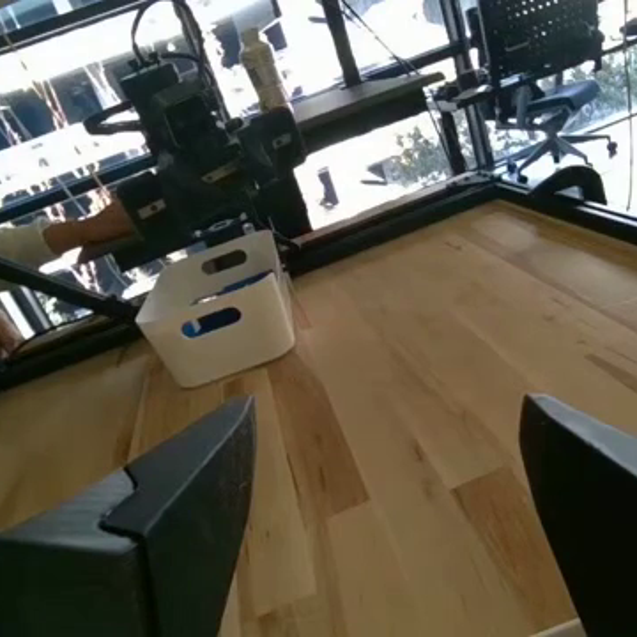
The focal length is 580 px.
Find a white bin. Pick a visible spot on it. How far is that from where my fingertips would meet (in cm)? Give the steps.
Where the fingertips would meet: at (397, 419), depth ≈ 10.9 cm
White bin: at (213, 319), depth ≈ 53.7 cm
Ahead = object depth - fingertip depth = 53.7 - 10.9 = 42.8 cm
Right of the fingertips ≈ -13.0 cm
Down from the fingertips ≈ -2.0 cm
Straight-line distance = sqrt(ahead^2 + right^2 + down^2) = sqrt(42.8^2 + (-13.0)^2 + (-2.0)^2) = 44.8 cm
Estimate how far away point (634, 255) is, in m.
0.52
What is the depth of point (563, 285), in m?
0.52
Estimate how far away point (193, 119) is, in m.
0.55
